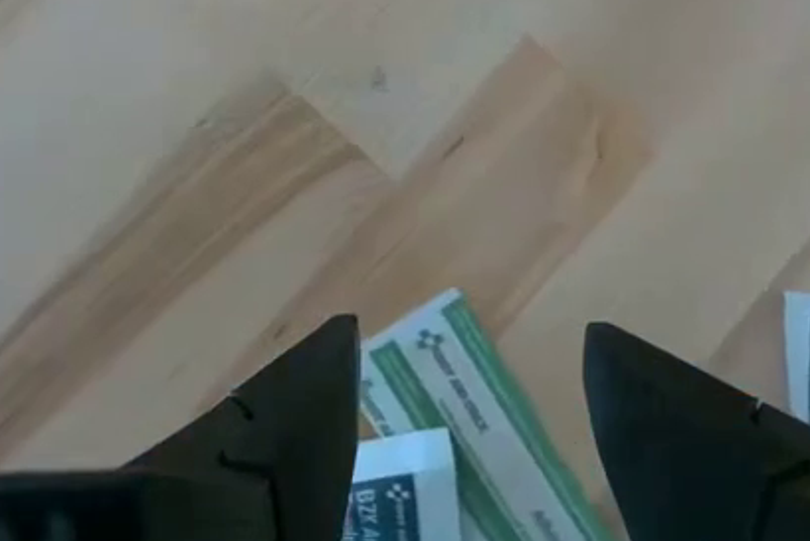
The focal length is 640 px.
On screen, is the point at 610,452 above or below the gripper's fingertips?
Below.
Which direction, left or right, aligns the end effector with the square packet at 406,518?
Left.
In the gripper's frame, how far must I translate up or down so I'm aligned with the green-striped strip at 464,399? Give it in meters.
Down 0.033 m.
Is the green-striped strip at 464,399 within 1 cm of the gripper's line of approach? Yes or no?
No.
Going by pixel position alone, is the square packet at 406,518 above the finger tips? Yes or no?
No.
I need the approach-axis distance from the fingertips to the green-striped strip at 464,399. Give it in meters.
Roughly 0.033 m.
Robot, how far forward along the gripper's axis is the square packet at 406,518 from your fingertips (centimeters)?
Roughly 2.0 cm.
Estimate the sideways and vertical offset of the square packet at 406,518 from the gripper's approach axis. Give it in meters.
Left 0.014 m, down 0.056 m.
